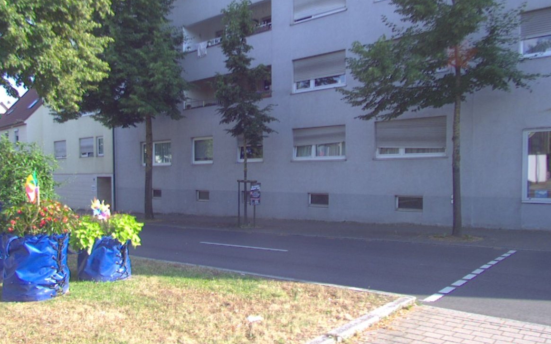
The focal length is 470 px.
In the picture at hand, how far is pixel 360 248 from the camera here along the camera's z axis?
40.0ft

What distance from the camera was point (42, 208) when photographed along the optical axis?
5727 mm

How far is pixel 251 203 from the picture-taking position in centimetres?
1796

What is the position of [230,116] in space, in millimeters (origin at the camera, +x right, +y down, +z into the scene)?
(-1701, -2038, 17753)

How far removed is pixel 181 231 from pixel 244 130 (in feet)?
14.6

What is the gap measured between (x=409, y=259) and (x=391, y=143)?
7.51 metres

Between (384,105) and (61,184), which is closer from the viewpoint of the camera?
(61,184)

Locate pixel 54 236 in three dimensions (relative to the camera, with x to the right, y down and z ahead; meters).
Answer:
(-2.68, 0.76, 5.48)

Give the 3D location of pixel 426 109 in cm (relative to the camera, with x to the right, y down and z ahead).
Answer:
(490, -197, 1633)

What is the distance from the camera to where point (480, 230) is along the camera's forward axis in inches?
599

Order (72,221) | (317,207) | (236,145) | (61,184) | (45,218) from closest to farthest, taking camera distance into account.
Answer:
(45,218) < (72,221) < (61,184) < (317,207) < (236,145)

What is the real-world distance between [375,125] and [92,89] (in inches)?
399

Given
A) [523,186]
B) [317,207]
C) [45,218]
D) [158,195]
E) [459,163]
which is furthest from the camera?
[158,195]

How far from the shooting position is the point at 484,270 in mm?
8915

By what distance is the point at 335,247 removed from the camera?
485 inches

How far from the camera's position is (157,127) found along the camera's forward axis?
25037mm

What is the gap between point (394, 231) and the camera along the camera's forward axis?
15.5 metres

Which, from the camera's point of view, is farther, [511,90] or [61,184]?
[511,90]

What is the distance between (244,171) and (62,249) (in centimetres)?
1574

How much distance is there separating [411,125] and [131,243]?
1233 cm

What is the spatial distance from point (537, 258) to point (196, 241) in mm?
8362

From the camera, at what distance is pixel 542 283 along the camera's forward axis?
770cm

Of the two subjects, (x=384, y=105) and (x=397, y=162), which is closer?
(x=384, y=105)
